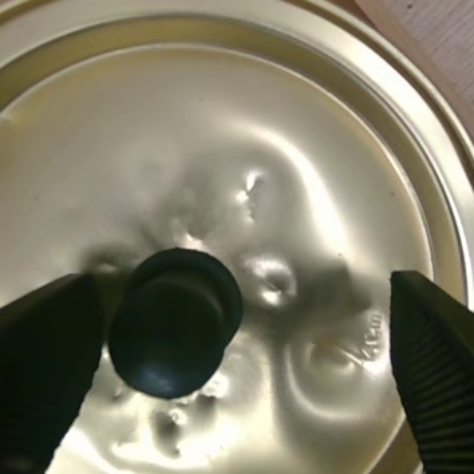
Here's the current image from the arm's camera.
Looking at the lid knob at pixel (176, 322), how wide is it? Use a full sentence. The lid knob at pixel (176, 322) is roughly 2.3 cm across.
So how long's the lid knob at pixel (176, 322)? Use a full sentence. In real life, the lid knob at pixel (176, 322) is about 3.3 cm long.
